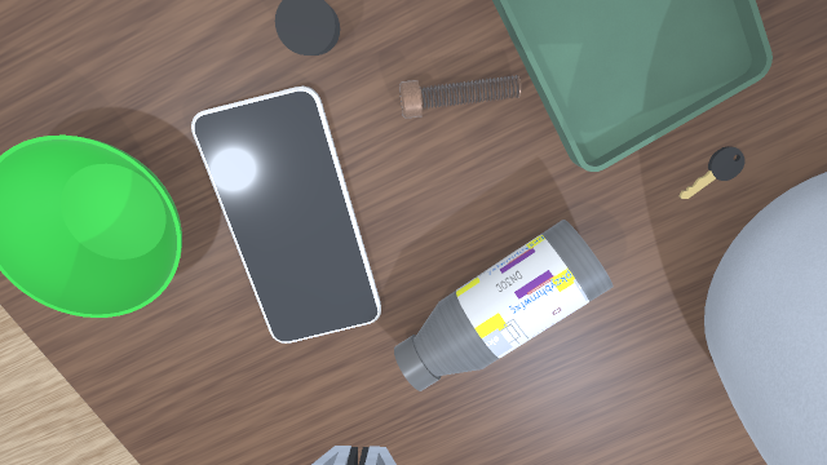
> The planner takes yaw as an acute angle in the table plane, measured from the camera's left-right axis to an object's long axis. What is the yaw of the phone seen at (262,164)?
77 degrees
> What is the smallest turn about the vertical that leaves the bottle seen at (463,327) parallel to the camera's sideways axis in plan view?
35 degrees
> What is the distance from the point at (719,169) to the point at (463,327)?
6.9 inches
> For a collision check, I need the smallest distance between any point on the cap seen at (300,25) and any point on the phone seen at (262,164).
0.6 inches
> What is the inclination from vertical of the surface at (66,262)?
34 degrees
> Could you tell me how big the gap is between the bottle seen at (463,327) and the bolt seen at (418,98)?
2.8 inches
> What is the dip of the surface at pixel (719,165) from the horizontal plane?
2 degrees
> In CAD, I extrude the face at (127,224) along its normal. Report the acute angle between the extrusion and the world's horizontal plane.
90 degrees
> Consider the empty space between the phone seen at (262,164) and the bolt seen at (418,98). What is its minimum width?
1.6 inches
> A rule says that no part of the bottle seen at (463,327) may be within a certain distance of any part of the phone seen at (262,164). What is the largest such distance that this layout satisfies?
0.8 inches
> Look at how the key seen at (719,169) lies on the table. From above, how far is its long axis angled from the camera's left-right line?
31 degrees
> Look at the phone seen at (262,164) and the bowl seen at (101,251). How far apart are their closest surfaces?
0.9 inches
